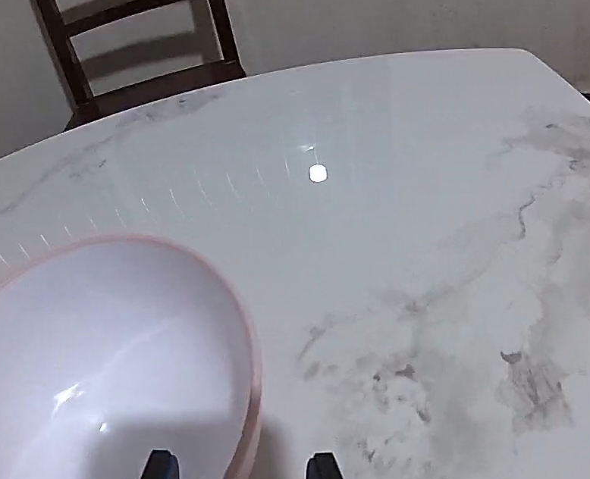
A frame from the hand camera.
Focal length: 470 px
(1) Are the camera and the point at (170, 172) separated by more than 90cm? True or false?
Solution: false
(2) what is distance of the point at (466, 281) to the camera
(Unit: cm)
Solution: about 25.4cm
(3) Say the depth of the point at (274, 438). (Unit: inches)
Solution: about 8.0in
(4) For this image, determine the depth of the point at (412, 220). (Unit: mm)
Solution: about 294mm
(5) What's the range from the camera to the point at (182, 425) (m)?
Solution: about 0.209m
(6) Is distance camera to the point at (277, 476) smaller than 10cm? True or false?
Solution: false
